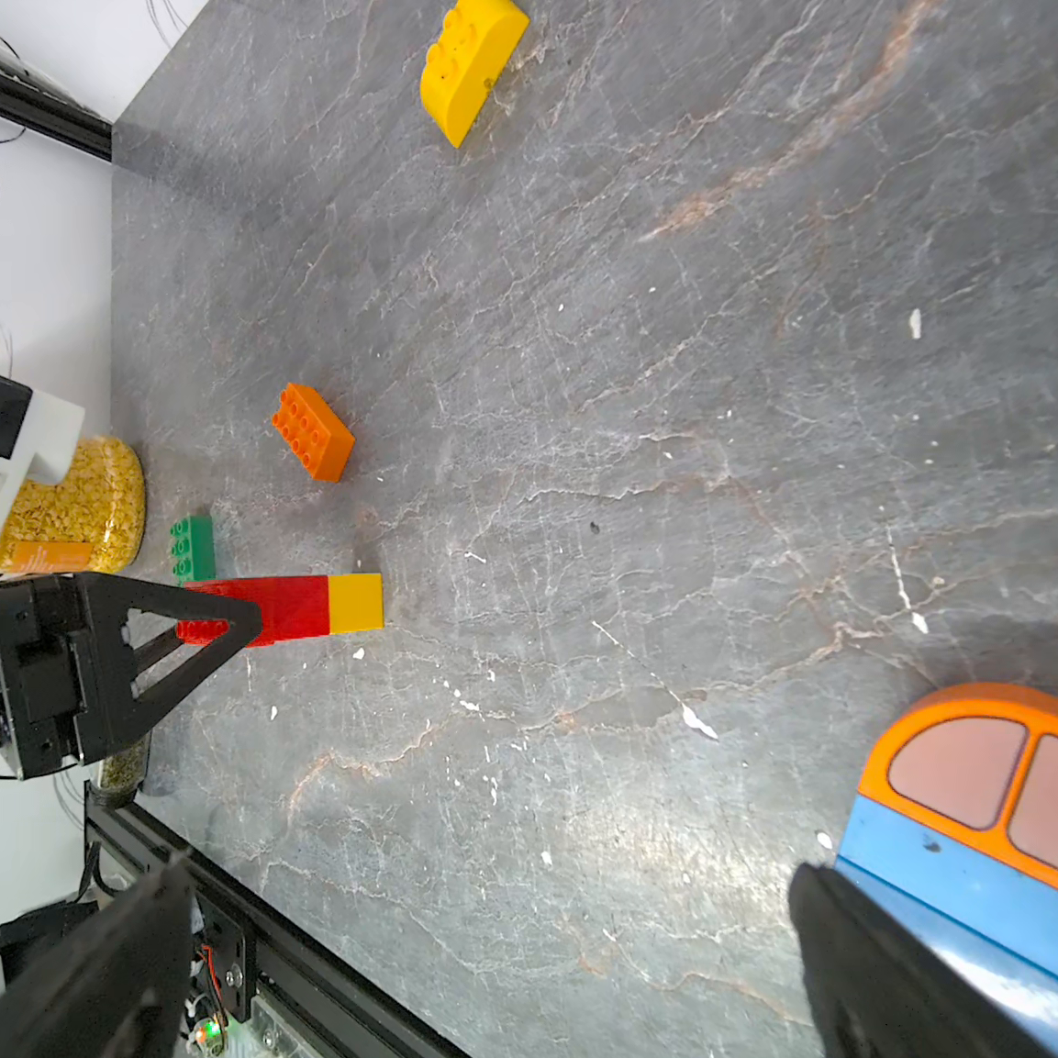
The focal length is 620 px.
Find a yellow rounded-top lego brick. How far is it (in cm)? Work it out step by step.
Position in the image: (465, 36)
Edge pixels: (433, 45), (495, 80)
Size in the image = √((495 - 433)² + (80 - 45)²) = 71 px
Physical size ≈ 3.7 cm
Depth = focal length · physical size / size in the image = 620 · 3.7 / 71 = 32.3 cm
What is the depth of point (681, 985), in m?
0.249
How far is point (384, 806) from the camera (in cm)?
37.4
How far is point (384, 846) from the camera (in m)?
0.374
